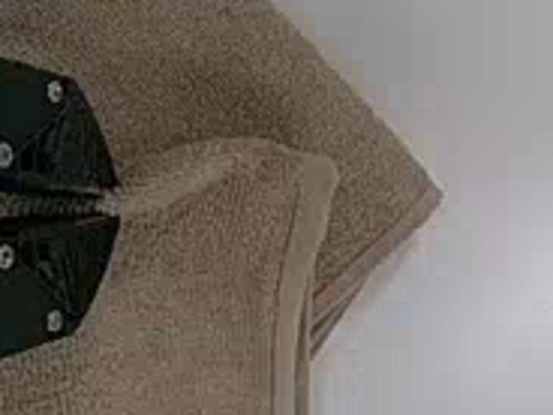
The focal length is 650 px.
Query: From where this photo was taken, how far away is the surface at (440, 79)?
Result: About 0.310 m.
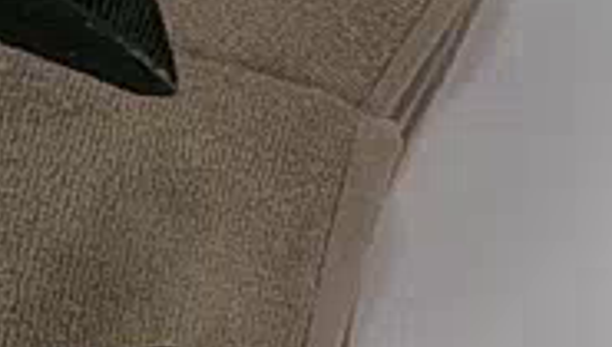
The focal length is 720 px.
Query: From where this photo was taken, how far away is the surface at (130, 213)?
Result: About 0.218 m.
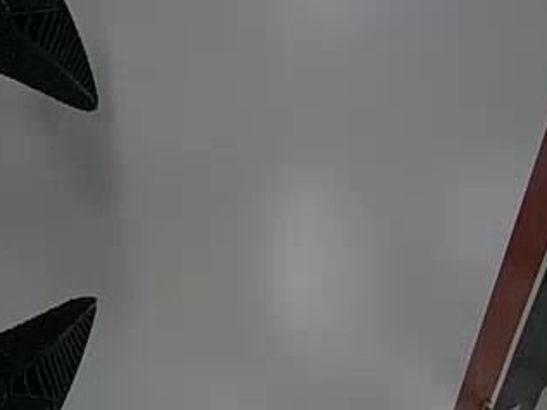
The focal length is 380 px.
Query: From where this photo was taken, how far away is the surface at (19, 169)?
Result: About 0.178 m.
